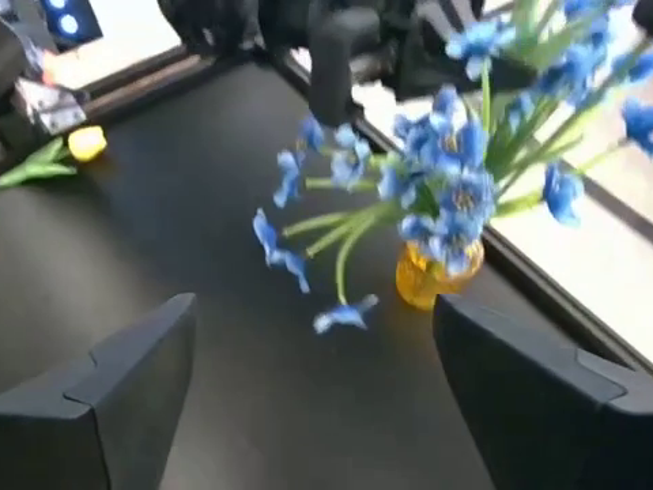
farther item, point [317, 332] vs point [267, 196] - Point [267, 196].
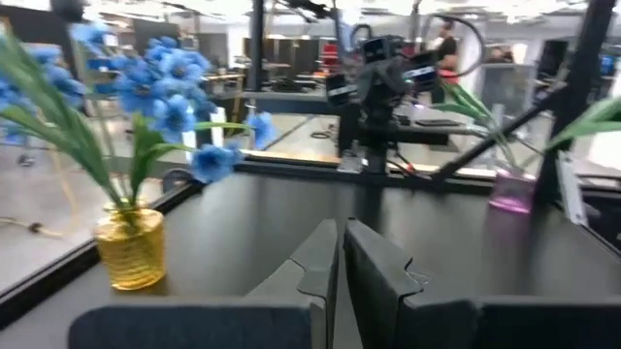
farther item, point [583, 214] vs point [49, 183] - Point [49, 183].
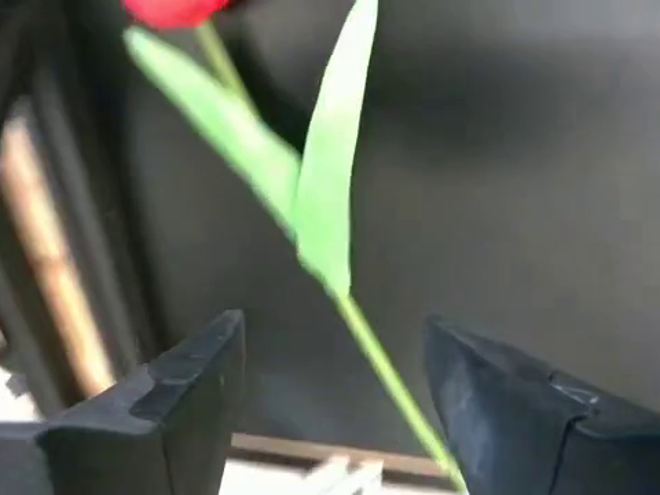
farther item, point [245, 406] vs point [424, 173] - Point [245, 406].
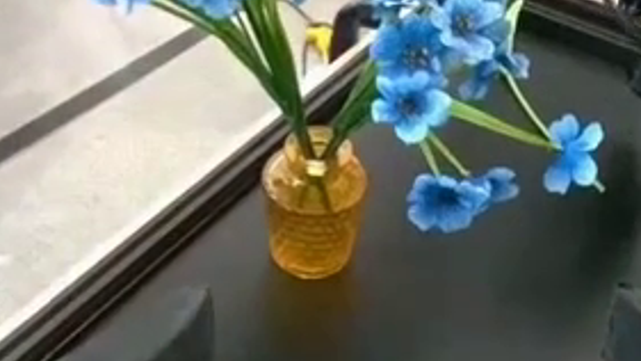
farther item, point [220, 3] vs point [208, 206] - Point [208, 206].
